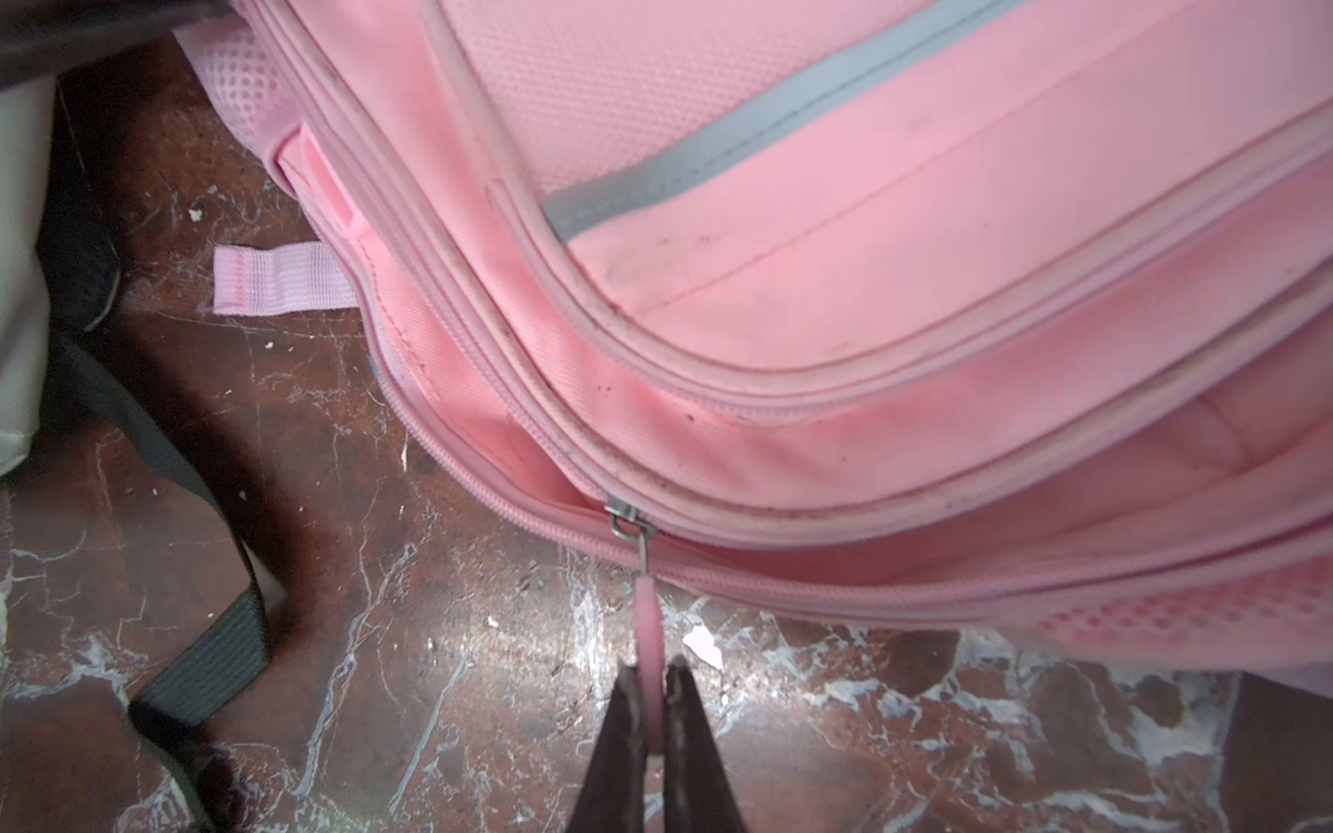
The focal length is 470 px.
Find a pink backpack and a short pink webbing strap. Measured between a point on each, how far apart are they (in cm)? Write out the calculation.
Pink backpack: pixel (868, 287), depth ~ 9.5 cm
Short pink webbing strap: pixel (289, 279), depth ~ 19.2 cm
Difference across the image ~ 19.4 cm
Depth difference = 19.2 - 9.5 = 9.7 cm
Straight-line distance = sqrt(difference across the image**2 + depth difference**2) = sqrt(19.4**2 + 9.7**2) = 21.7 cm
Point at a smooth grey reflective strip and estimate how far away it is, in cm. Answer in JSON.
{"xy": [798, 99], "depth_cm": 9.4}
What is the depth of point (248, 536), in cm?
19.4
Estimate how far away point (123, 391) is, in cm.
18.7
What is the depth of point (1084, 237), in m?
0.09
